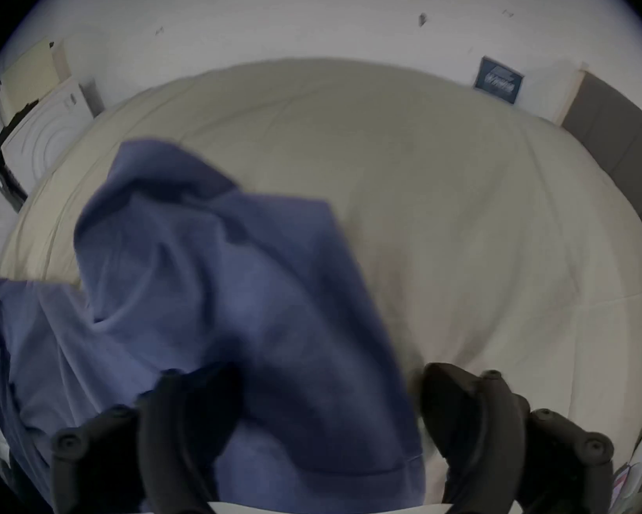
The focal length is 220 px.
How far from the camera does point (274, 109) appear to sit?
0.229 m

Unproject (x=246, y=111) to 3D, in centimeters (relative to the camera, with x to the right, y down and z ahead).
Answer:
(-9.4, -18.1, 23.2)

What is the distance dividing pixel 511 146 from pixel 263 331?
1.159ft

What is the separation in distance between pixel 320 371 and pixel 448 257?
0.097 metres

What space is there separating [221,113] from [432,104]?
297 mm

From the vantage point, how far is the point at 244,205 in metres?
0.116

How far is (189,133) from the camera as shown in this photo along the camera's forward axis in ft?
0.705

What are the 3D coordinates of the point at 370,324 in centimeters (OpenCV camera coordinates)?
(2.0, 2.7, 8.5)

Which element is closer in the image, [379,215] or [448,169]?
[379,215]

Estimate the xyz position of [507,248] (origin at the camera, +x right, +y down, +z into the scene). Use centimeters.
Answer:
(13.0, -0.8, 11.9)

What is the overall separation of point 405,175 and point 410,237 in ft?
0.195

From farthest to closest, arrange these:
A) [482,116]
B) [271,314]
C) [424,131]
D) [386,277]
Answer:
[482,116], [424,131], [386,277], [271,314]

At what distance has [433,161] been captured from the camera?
0.544 feet

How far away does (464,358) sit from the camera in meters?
0.088

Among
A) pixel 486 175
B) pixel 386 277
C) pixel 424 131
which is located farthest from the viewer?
pixel 424 131

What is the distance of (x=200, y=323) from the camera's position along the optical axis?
0.089 m

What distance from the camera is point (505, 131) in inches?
8.96

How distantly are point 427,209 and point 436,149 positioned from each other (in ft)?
0.295

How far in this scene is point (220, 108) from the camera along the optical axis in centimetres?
25.2

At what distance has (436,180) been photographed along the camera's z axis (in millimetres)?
152

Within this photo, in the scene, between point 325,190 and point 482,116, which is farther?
point 482,116

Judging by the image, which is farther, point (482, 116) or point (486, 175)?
point (482, 116)

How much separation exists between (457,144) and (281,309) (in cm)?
23.5
